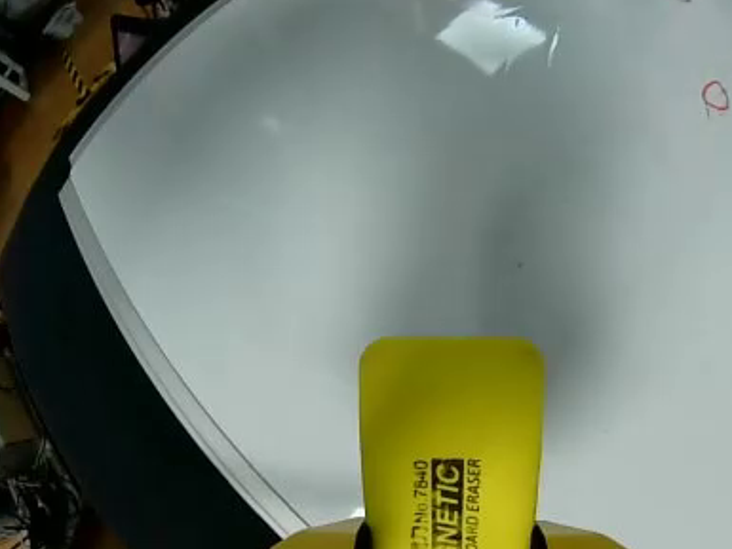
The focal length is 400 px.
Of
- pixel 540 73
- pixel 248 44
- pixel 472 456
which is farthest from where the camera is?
pixel 248 44

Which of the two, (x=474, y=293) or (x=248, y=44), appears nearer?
(x=474, y=293)

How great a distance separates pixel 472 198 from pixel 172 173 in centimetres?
17.7

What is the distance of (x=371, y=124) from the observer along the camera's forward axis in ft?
0.656

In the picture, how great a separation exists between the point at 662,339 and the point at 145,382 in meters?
0.276

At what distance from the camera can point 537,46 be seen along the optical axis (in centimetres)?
19.3

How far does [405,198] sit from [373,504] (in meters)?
0.138

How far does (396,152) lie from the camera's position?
0.194 meters

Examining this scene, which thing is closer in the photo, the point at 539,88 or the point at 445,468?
the point at 445,468

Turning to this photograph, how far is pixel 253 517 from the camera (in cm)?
17.5

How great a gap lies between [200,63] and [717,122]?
0.337 metres

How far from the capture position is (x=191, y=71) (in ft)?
0.791

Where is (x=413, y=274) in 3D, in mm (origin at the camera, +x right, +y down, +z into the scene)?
(21, 0, 180)

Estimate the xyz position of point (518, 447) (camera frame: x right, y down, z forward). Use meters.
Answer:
(0.034, 0.039, 0.081)

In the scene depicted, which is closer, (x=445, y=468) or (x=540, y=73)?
(x=445, y=468)

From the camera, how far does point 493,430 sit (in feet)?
0.271

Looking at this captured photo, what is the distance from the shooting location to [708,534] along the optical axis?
12.0 centimetres

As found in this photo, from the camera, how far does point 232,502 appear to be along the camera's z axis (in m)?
0.179

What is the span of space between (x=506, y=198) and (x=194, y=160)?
6.96 inches

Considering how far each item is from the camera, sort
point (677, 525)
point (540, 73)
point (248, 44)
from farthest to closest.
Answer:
point (248, 44) > point (540, 73) > point (677, 525)

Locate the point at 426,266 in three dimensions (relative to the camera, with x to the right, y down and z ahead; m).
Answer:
(0.027, -0.004, 0.180)

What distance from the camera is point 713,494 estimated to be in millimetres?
125

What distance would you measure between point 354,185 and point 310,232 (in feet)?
0.101
